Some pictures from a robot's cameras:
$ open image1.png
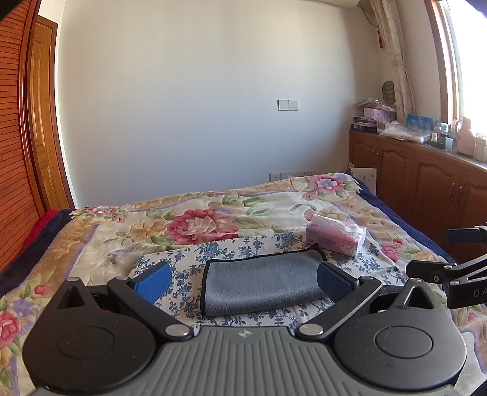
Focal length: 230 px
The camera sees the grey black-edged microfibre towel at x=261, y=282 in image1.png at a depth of 0.48 metres.
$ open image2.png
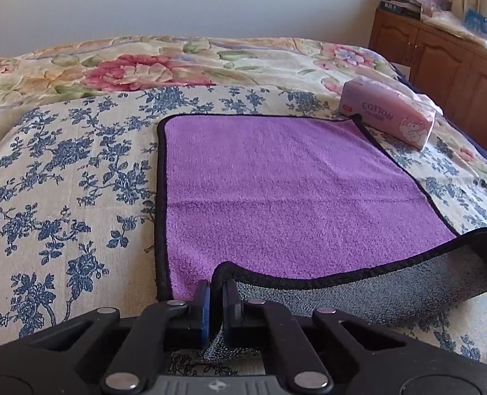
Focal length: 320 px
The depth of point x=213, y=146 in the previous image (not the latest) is 1.66 metres.
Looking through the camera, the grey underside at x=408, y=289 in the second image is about 0.20 metres away.
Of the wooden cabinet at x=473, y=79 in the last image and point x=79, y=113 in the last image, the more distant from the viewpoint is the wooden cabinet at x=473, y=79 in the last image.
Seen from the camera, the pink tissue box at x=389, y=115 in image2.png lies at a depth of 0.44 metres.
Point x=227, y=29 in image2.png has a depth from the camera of 1.48 metres.
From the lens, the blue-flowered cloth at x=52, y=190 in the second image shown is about 0.25 metres away.
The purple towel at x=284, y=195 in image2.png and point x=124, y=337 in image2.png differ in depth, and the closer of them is point x=124, y=337 in image2.png.
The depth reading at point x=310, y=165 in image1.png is 1.84 metres.
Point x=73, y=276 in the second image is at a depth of 0.19 metres.
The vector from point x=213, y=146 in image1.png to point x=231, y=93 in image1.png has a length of 0.43 metres.
